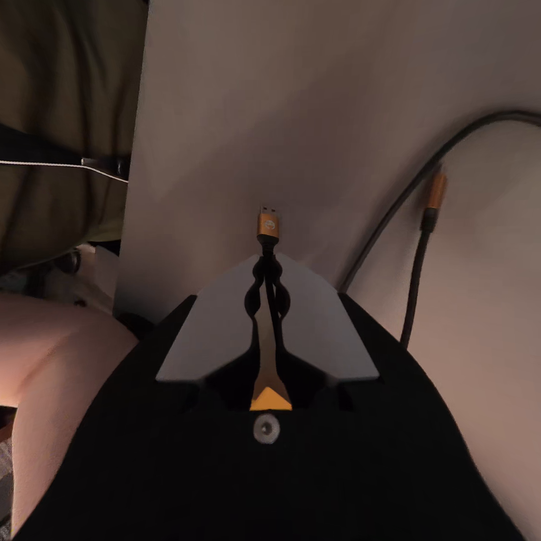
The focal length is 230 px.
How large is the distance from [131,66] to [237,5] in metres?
0.161

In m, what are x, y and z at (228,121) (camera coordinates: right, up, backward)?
(-0.034, 0.120, -0.183)

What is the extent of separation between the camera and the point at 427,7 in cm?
12.6

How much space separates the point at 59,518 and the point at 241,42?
24.7 cm

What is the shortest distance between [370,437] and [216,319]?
0.057m

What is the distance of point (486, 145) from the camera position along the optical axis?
128 mm

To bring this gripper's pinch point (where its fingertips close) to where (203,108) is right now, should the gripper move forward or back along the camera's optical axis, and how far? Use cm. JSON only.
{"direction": "forward", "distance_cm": 4.4}

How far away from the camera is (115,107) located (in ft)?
0.821

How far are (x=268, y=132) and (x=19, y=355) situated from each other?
0.955ft

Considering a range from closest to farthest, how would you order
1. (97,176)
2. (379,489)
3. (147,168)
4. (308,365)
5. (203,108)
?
(379,489) < (308,365) < (203,108) < (147,168) < (97,176)

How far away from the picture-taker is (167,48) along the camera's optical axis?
19.0cm

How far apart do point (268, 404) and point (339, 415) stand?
0.549 feet

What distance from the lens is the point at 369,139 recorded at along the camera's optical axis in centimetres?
14.9

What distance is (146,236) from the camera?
0.243m

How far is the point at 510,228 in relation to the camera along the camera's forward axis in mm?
130

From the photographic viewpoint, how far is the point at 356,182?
0.156 m

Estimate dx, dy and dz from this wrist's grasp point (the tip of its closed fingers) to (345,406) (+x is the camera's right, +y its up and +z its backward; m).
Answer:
(0.021, -0.043, 0.085)

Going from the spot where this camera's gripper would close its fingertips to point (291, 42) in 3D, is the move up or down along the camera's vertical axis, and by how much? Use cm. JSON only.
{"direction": "up", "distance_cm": 14.8}

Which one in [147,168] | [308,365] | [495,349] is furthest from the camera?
[147,168]

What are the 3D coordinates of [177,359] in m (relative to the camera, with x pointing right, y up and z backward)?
(-0.028, -0.027, -0.069)

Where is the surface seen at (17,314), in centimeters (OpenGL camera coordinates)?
(-24.9, -4.3, -22.3)

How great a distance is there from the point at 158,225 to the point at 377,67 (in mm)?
219

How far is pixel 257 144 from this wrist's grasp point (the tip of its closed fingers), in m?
0.098

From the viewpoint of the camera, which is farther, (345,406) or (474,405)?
(474,405)

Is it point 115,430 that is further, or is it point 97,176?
point 97,176

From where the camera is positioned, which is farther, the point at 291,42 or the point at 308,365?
the point at 291,42

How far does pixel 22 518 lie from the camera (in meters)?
0.149
